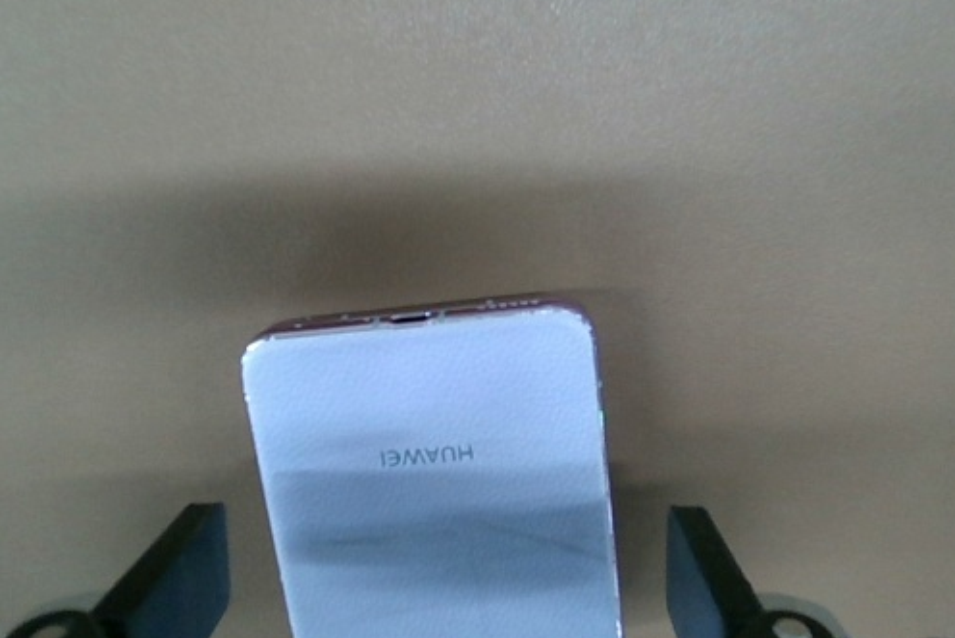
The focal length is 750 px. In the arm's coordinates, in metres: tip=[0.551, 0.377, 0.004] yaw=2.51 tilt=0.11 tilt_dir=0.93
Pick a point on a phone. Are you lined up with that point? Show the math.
Phone: pixel (432, 436)
Going straight down, the gripper lands at: (448, 524)
Offset right in the image ≈ -0.001 m
Offset up in the image ≈ 0.027 m
Image right, in the arm's axes = (cos(yaw), sin(yaw)) = (cos(2.51), sin(2.51)) = (-0.807, 0.590)
Image up, in the arm's axes = (-sin(yaw), cos(yaw)) = (-0.590, -0.807)
Move = offset right × image right + offset up × image up = -0.001 × (-0.807, 0.590) + 0.027 × (-0.590, -0.807) = (-0.015, -0.022) m
New position = tip + move = (0.551, 0.377) + (-0.015, -0.022) = (0.536, 0.355) m
Length of the move = √((-0.015)² + (-0.022)²) = 0.027 m
Lined up (within 0.02 m)? 0.027 ≥ 0.02, so no
